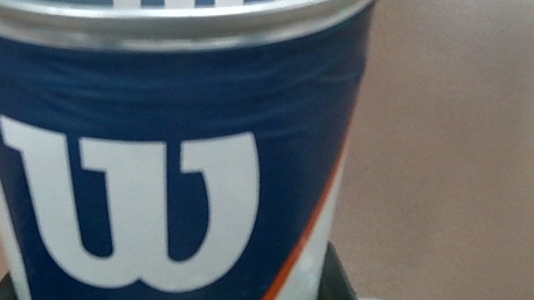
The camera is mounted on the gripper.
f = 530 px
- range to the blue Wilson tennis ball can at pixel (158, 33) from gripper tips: 0.112 meters.
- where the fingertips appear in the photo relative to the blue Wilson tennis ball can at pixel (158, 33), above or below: Below.
